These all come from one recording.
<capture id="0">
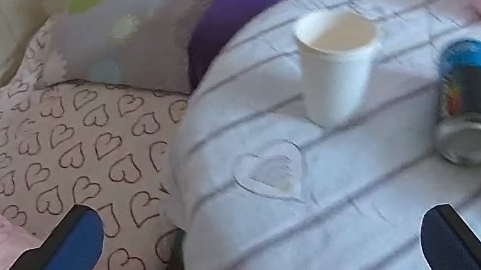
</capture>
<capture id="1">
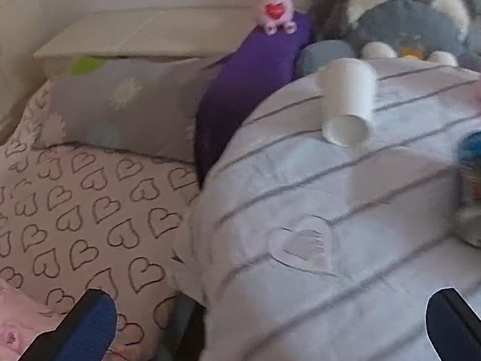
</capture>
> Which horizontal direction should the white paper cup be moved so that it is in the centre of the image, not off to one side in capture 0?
left
